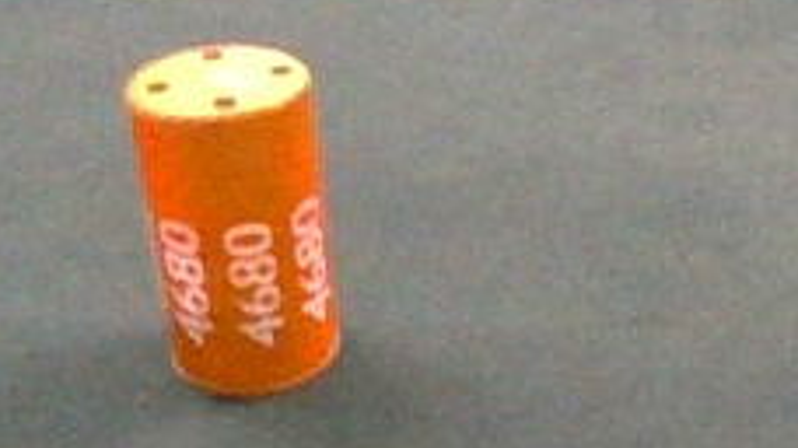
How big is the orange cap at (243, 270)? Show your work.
Real size ≈ 9.0 cm
Endpoints: (212, 47), (262, 397)
Apparent size = sqrt((262 - 212)^2 + (397 - 47)^2) = 354 px
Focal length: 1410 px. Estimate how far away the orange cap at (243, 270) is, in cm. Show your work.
Depth = focal length * real size / apparent size = 1410 * 9.0 / 354 = 35.8 cm
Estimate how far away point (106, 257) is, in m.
0.43
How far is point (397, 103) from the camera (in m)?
0.56
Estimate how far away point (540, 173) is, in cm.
49.9
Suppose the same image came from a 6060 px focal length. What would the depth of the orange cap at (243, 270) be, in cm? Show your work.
Depth = focal length * real size / apparent size = 6060 * 9.0 / 354 = 154.1 cm
